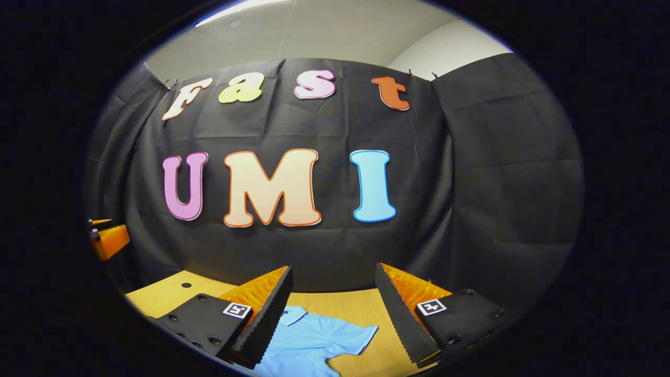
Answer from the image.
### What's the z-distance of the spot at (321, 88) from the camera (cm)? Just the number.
70.5

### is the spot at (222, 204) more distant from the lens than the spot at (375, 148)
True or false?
False.

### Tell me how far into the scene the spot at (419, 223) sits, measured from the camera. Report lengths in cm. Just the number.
66.8

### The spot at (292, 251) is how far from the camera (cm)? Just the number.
55.5

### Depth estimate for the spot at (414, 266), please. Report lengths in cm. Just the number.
64.9

